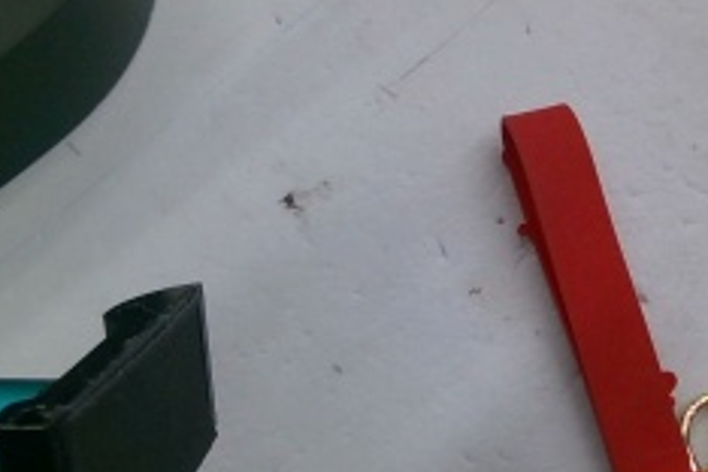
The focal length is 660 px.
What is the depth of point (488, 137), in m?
0.17
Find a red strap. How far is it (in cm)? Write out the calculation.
Location: (597, 319)
Edges: (575, 351), (646, 325)
Size in the image = √((646 − 575)² + (351 − 325)²) = 76 px
True size ≈ 1.7 cm
Depth = focal length × true size / size in the image = 660 × 1.7 / 76 = 14.8 cm
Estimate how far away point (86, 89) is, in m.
0.16
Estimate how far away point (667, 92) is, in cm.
18.3
